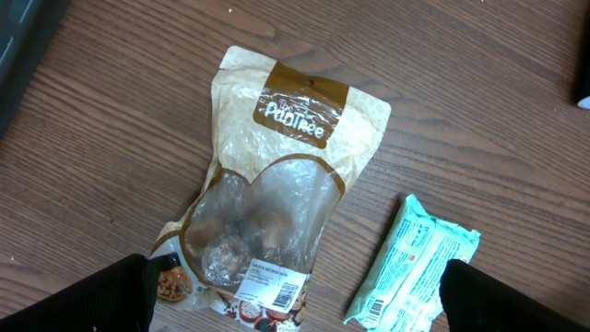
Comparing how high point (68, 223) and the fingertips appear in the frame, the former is higher.
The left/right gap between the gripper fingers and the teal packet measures 8.9 centimetres right.
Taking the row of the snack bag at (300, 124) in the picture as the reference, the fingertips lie below it.
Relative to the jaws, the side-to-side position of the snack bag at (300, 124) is 0.4 centimetres right.
